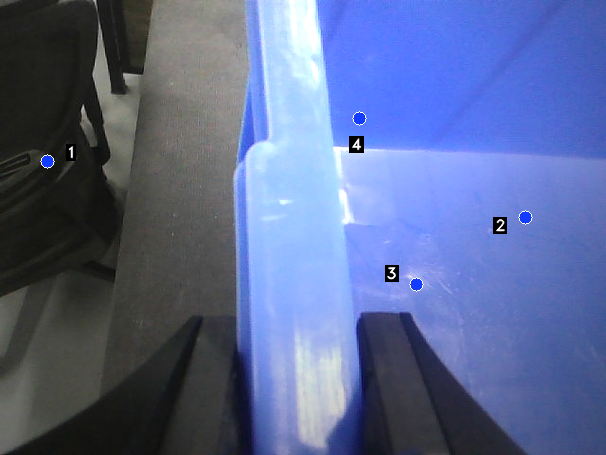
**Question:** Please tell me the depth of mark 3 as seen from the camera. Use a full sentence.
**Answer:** The distance between the lens and mark 3 is 29.0 cm.

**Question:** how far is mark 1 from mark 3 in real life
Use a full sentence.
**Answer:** From mark 3 to mark 1 it is 68.3 cm.

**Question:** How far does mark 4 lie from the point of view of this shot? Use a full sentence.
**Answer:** Mark 4 lies at roughly 29.2 cm from the camera.

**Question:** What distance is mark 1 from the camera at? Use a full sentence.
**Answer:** The z-distance from the camera to mark 1 is 76.8 cm.

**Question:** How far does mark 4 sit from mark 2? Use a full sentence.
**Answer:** From mark 2 to mark 4 it is 13.7 cm.

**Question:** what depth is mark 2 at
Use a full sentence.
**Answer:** From the lens, mark 2 is about 32.2 cm away.

